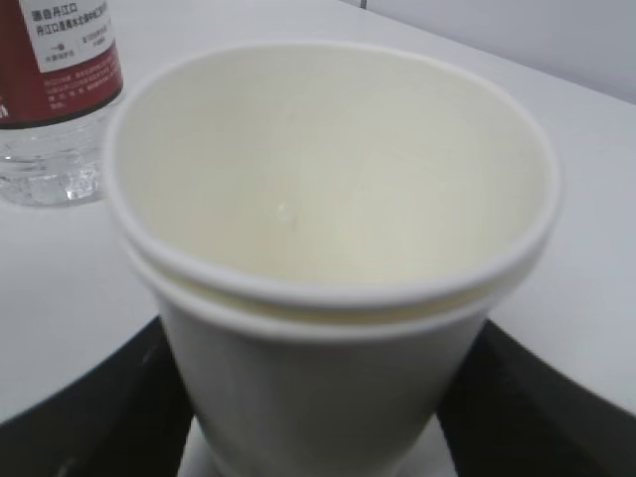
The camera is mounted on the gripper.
Question: Looking at this photo, what's the depth of pixel (148, 402)? (Unit: metres) Return JSON.
Answer: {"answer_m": 0.082}

Question: Who is nearer to the camera, pixel (21, 307) or pixel (80, 419)? Return JSON.
Answer: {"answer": "pixel (80, 419)"}

Question: Is pixel (545, 18) more than 0.17 m from where the picture was taken? Return JSON.
Answer: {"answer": true}

Question: Give me the range from the camera to pixel (495, 47). (Unit: metres) Return JSON.
Answer: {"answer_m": 0.381}

